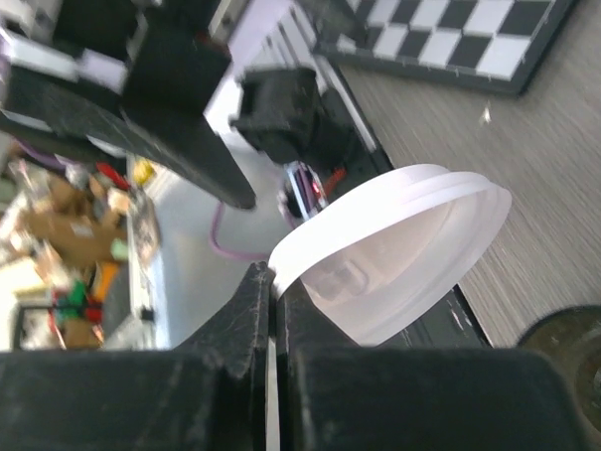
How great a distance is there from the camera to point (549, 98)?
1.198 ft

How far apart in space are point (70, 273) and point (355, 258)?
2694mm

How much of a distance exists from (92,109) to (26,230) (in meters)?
2.624

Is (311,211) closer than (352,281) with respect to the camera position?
No

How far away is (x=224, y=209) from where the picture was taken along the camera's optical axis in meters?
0.688

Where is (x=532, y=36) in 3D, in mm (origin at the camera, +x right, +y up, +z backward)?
(196, 160, -367)

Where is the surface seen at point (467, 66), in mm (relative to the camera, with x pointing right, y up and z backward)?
(155, 149, -406)

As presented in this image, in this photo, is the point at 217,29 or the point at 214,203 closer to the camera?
the point at 217,29

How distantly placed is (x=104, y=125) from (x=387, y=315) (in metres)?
0.149

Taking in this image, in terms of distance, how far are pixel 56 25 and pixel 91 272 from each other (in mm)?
2588

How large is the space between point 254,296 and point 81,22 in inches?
6.51

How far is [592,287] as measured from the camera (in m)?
0.309

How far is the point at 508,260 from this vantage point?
0.356 m

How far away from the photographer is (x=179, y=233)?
0.780m

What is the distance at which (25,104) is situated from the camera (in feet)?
0.613

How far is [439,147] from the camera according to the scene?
431 mm

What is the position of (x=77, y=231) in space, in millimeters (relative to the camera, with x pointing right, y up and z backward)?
(-1294, -38, -2436)

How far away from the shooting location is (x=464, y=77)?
1.334 ft

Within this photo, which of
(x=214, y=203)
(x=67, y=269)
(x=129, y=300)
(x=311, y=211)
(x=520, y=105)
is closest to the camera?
(x=520, y=105)

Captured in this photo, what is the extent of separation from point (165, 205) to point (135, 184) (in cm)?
17.6

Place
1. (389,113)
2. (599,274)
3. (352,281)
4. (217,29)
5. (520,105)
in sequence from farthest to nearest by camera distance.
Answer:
(389,113)
(520,105)
(599,274)
(217,29)
(352,281)

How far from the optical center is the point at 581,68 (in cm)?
35.3

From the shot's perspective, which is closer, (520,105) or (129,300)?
(520,105)
